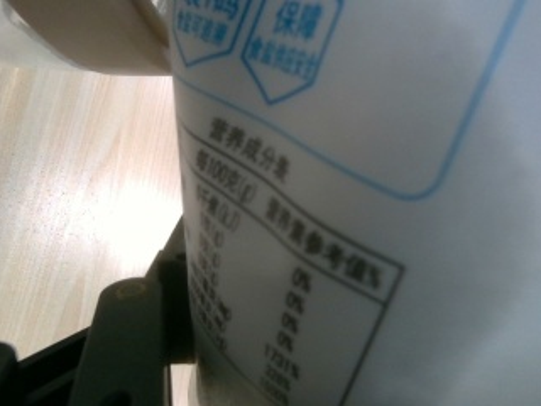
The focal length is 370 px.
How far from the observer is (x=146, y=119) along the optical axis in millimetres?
266

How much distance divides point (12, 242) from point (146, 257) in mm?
155

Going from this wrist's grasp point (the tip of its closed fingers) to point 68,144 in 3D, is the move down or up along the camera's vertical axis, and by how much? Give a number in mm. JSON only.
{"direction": "up", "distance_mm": 37}

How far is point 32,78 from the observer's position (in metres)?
0.16

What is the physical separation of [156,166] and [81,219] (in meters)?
0.10

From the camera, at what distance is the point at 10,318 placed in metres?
0.17

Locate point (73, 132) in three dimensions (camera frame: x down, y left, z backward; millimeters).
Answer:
(-37, 104, -190)

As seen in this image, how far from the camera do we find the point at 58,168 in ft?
0.60

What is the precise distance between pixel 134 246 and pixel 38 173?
12.8cm

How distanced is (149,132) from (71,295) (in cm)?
12.7

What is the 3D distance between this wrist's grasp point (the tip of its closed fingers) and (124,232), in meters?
0.19

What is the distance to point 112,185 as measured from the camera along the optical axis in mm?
239

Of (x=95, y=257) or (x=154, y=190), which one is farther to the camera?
(x=154, y=190)

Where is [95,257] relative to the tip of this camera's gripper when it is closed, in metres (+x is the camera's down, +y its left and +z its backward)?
(0.029, 0.120, -0.123)

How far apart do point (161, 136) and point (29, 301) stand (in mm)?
159

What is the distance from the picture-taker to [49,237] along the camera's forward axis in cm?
18.9

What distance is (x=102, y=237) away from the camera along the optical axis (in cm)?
24.0

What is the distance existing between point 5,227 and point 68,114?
63 mm

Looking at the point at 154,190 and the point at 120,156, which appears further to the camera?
the point at 154,190

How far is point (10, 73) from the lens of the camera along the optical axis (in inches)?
5.70

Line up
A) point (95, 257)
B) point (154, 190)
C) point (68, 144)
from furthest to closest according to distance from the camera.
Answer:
point (154, 190) > point (95, 257) > point (68, 144)

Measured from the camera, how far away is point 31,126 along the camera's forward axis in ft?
0.53

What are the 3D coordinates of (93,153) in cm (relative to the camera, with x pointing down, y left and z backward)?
(-2.9, 10.3, -21.1)

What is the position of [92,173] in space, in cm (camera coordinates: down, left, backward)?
(-1.8, 10.6, -21.4)

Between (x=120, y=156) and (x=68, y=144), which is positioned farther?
(x=120, y=156)

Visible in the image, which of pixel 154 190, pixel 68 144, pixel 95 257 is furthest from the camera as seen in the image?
pixel 154 190
